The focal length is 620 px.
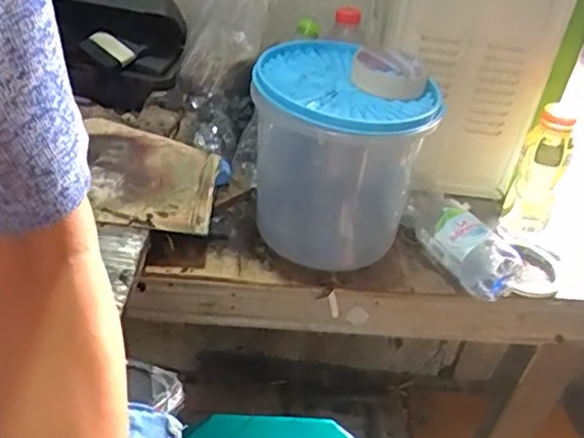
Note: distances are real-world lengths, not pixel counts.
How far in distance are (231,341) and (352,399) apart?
1.048ft

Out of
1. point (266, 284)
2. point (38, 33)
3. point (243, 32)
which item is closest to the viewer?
point (38, 33)

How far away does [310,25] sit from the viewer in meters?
0.761

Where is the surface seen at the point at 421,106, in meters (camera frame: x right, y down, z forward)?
(0.126, -0.109, 0.597)

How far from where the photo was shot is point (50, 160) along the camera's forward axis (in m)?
0.297

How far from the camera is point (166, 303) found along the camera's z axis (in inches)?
27.36

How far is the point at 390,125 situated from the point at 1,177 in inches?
14.60

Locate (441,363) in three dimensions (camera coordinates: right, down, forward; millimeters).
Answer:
(365, 352, 1500)

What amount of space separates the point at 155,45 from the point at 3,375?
0.656m

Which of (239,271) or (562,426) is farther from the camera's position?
(562,426)

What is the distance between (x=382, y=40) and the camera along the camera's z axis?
73.9cm

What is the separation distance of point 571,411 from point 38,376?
1415mm

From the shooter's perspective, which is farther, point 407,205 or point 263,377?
point 263,377

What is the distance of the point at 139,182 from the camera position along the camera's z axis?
0.676 m

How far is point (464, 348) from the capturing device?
4.762 ft

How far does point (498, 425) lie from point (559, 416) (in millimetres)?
615

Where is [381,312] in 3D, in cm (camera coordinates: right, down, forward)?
(10.1, 10.6, 69.5)

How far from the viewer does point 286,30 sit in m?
0.978

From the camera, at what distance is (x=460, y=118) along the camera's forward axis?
76.3cm

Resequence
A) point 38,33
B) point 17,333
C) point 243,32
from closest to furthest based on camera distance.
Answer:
point 38,33, point 17,333, point 243,32

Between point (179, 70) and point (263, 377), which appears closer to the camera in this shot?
point (179, 70)

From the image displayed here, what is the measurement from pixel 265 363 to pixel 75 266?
117.9cm

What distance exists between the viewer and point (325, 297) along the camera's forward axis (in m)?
0.675
